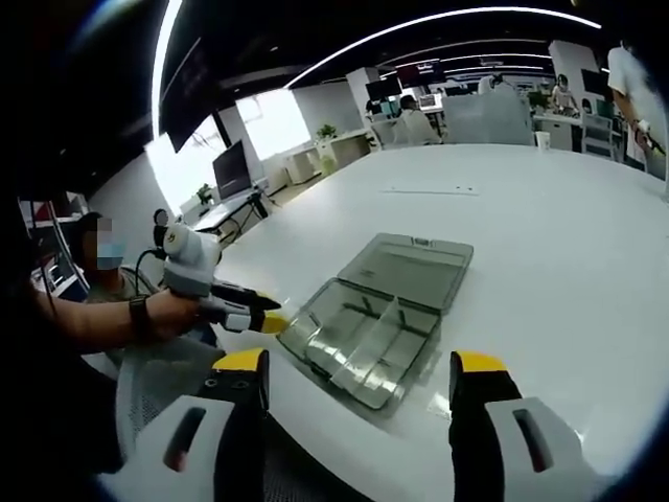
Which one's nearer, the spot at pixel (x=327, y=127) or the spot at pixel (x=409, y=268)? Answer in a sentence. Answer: Pretty sure it's the spot at pixel (x=409, y=268).
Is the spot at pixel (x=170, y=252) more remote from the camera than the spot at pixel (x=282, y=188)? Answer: No
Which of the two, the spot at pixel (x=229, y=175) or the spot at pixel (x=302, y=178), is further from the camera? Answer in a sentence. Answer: The spot at pixel (x=302, y=178) is more distant.
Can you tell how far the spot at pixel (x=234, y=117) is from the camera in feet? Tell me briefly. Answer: 11.7 ft.
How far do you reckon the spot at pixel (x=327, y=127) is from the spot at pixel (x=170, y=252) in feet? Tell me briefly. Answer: About 15.3 ft, straight-line.
